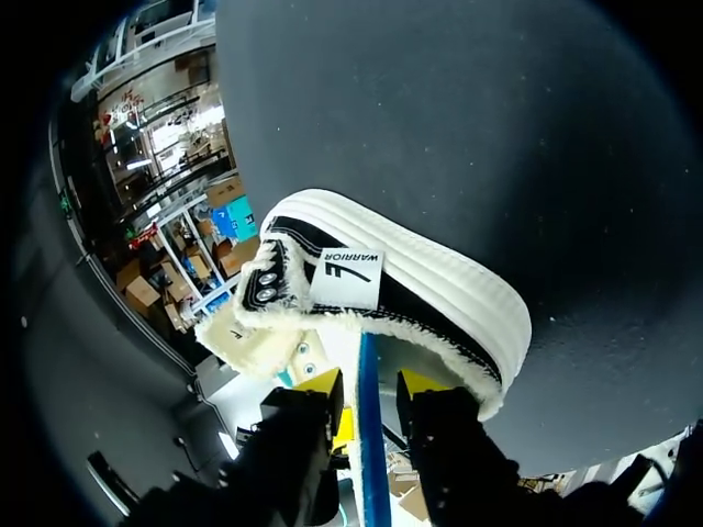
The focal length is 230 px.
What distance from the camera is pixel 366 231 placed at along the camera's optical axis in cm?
12.9

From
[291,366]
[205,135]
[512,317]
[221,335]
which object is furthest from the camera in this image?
[205,135]

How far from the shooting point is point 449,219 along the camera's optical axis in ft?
0.352

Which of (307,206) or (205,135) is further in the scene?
(205,135)

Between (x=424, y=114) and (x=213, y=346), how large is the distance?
7.39 inches

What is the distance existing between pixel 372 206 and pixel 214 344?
0.146m

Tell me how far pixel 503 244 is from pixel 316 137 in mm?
147

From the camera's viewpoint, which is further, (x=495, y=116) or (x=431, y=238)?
(x=431, y=238)

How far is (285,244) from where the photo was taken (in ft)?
0.473

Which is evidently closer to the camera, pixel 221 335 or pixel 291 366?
pixel 221 335

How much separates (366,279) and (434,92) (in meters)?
0.091

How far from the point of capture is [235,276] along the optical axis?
2528mm

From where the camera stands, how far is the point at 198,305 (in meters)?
2.255

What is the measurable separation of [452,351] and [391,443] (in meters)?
1.370

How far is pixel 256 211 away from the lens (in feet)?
1.349

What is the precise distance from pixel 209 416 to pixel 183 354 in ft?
3.586

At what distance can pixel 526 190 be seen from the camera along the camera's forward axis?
69 millimetres

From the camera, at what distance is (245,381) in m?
2.971

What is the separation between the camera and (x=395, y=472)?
1105 mm

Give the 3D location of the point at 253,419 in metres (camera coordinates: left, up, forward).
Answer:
(1.687, -2.067, 2.670)

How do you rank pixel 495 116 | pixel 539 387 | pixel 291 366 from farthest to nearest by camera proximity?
pixel 291 366 > pixel 539 387 > pixel 495 116

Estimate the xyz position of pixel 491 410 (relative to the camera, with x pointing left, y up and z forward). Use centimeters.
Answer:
(-5.0, -5.2, 7.2)

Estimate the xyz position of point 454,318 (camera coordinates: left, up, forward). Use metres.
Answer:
(-0.033, -0.015, 0.083)
